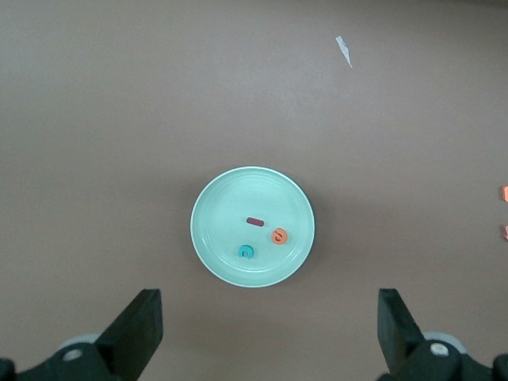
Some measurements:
From the hand's current position, the green plate at column 256, row 192 is to the left.
Moving straight along its axis, the tool tip reaches the level of the green plate at column 256, row 192 after 17.1 inches.
